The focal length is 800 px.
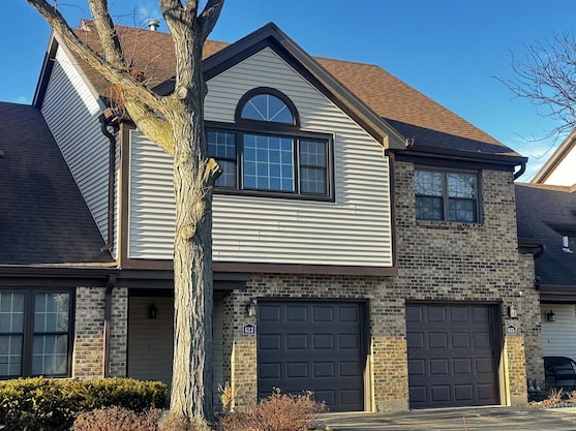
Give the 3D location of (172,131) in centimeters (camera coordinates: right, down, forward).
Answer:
(-154, -112, 1069)

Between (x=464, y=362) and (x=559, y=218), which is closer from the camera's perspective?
(x=464, y=362)

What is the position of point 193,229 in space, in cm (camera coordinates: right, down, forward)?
(-118, 18, 1006)

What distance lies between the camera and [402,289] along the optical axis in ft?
57.3

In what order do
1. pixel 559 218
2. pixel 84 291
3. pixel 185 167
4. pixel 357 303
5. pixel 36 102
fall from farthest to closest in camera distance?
1. pixel 559 218
2. pixel 36 102
3. pixel 357 303
4. pixel 84 291
5. pixel 185 167

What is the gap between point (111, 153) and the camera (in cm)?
1546

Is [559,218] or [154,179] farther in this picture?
[559,218]

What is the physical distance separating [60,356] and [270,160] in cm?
553

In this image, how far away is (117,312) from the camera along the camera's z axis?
14.8 meters

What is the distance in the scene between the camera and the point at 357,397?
16.9 m

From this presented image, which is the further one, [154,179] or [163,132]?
[154,179]

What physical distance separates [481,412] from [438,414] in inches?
41.5

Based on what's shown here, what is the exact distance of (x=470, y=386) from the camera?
1821 cm

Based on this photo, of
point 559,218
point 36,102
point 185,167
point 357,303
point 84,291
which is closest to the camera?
point 185,167

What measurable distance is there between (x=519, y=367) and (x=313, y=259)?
19.0 feet

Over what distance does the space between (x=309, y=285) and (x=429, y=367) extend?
140 inches

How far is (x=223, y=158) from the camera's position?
15.8 meters

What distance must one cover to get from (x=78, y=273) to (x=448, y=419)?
7.57 meters

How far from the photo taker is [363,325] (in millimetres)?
17156

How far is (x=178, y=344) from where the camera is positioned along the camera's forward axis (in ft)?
32.7

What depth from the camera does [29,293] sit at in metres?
14.3

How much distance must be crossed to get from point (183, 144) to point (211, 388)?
3.10m

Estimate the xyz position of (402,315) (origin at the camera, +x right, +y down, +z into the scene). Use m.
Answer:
(2.47, 2.16, 17.35)
